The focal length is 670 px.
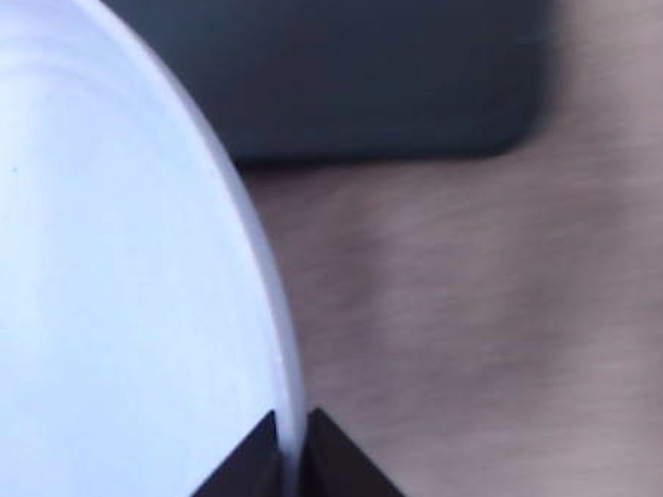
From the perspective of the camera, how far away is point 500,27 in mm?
235

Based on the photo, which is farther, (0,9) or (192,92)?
(192,92)

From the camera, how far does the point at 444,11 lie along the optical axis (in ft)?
0.81

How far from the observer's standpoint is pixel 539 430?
208 mm

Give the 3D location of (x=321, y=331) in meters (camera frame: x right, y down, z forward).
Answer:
(-0.004, 0.031, 0.247)

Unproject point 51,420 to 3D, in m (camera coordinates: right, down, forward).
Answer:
(-0.076, 0.047, 0.178)

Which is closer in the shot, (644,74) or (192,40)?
(644,74)

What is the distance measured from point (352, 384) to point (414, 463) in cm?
3.4

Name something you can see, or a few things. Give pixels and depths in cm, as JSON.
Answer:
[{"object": "blue plate", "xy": [30, 316], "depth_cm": 17.9}]

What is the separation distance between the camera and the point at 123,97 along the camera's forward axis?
13.6 cm

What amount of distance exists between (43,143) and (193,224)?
0.180 feet

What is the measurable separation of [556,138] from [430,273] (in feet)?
0.20

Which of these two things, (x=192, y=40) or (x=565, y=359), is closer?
(x=565, y=359)

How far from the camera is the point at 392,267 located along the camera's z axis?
24.0 centimetres

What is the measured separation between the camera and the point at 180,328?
14.2 cm

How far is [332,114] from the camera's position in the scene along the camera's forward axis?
258 mm

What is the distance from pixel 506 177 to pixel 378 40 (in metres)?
0.07

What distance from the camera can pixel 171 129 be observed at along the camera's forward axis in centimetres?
12.9
